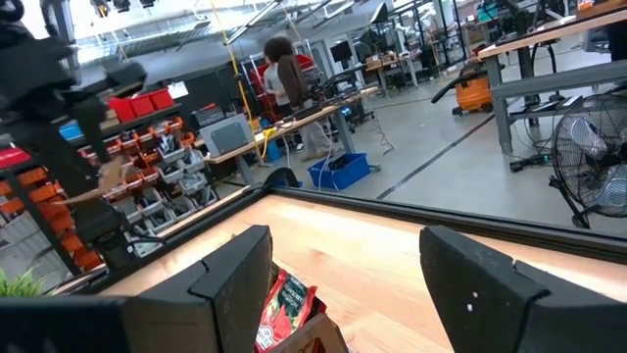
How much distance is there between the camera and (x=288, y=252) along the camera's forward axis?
1.719 feet

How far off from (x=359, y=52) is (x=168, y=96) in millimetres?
3672

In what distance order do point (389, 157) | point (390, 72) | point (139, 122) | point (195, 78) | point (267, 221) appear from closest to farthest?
point (267, 221), point (139, 122), point (389, 157), point (195, 78), point (390, 72)

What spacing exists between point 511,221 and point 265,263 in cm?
37.8

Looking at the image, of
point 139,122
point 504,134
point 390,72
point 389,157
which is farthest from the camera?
point 390,72

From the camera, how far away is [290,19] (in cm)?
492.6

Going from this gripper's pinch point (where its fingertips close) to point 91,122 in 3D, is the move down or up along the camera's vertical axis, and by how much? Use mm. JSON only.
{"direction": "up", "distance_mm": 79}

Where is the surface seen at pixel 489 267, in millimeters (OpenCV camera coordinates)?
(39, 20, 71)

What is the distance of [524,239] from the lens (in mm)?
352

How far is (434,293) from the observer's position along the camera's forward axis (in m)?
0.094

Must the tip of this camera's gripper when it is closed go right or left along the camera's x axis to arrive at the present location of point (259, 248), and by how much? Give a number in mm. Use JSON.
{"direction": "left", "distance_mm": 26}

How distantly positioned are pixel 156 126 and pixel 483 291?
2.467 meters

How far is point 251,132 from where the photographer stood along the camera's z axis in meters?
2.485

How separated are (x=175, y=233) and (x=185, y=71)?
4666 mm

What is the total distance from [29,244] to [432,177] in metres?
3.136

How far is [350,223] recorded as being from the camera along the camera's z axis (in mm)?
544

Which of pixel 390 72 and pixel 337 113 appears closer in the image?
pixel 337 113

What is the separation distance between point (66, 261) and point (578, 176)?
3.277 m

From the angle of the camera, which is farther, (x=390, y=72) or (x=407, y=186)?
(x=390, y=72)

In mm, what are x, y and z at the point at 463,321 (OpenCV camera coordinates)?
(37, 36, 79)

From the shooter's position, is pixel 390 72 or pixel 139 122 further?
pixel 390 72

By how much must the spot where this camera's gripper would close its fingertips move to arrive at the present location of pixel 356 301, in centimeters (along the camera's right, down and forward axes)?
(3.6, 12.1, 25.3)

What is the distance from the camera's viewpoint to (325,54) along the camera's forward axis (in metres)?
5.062

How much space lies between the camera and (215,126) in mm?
2401

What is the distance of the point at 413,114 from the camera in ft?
15.308

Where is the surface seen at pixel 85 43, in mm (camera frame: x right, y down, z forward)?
(-3047, -1795, 4161)

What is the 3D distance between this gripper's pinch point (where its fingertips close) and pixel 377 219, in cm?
42.5
